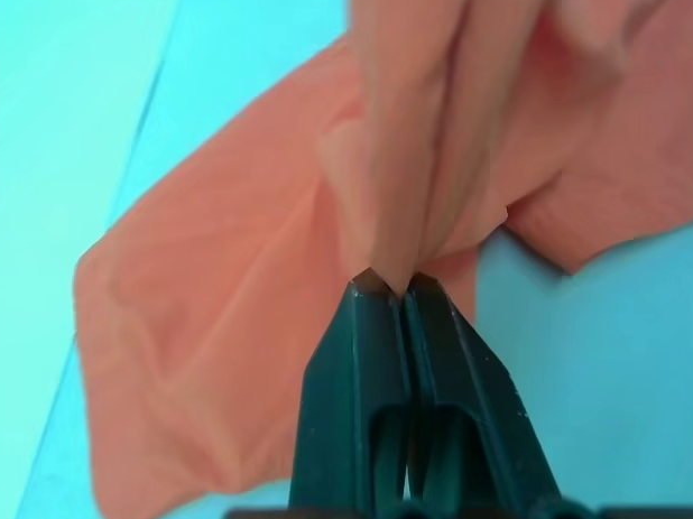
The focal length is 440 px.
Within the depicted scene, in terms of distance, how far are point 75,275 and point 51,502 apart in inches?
3.70

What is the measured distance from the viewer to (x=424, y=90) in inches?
2.50

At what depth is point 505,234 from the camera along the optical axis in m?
0.167

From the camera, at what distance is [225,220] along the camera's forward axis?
0.178m

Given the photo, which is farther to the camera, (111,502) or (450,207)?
(111,502)

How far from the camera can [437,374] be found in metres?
0.064

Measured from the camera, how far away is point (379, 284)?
3.02 inches

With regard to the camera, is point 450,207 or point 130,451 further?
point 130,451

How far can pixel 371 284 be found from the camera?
7.6 centimetres

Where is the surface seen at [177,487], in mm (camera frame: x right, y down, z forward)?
(-58, 79, 153)

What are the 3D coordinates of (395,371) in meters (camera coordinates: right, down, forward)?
(0.007, 0.016, 0.063)

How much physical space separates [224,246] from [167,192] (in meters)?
0.038

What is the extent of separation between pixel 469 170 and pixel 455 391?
3.6 cm

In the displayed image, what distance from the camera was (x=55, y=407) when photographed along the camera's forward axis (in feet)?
0.635

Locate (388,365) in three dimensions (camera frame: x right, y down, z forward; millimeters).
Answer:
(6, 15, 63)

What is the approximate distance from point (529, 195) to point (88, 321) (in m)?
0.176

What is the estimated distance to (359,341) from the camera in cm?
6.7

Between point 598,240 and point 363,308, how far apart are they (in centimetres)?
11.3

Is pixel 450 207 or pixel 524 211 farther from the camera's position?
pixel 524 211

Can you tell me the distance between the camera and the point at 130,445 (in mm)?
165

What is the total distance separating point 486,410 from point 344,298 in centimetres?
2.8
